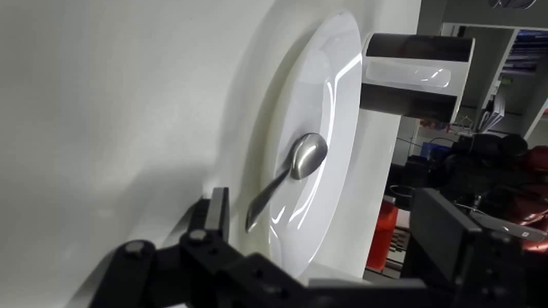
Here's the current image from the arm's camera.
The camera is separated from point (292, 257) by 10.2 in.
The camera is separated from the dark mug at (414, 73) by 13.7 in.
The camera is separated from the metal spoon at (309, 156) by 9.6 in.
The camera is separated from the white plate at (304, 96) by 9.0 in.
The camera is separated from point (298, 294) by 3.3 in.
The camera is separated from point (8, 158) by 2.9 in.
